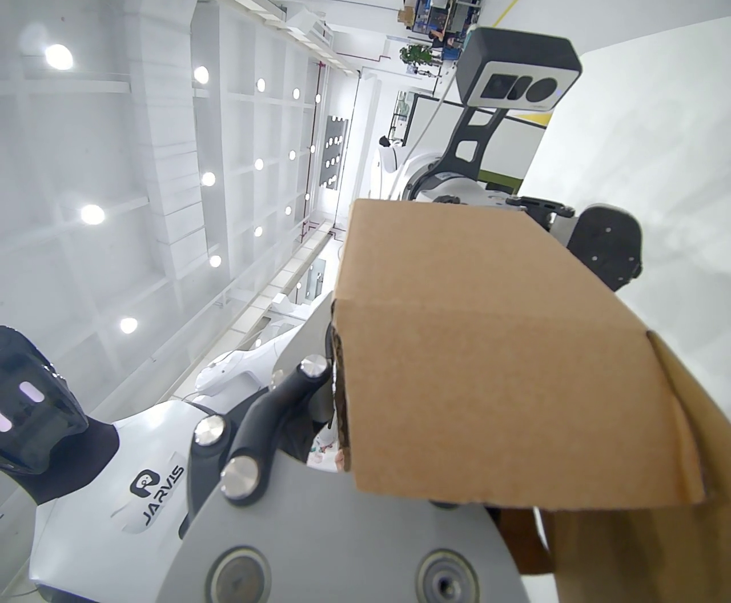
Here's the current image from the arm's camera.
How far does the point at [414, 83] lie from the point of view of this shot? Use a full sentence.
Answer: The estimated depth of the point at [414, 83] from the camera is 4.69 m.
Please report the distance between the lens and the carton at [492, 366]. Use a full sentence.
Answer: Looking through the camera, the carton at [492, 366] is about 0.05 m away.
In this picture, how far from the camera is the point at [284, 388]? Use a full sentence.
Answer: As far as I can tell, the point at [284, 388] is 0.07 m from the camera.
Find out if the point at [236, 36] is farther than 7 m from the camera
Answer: No
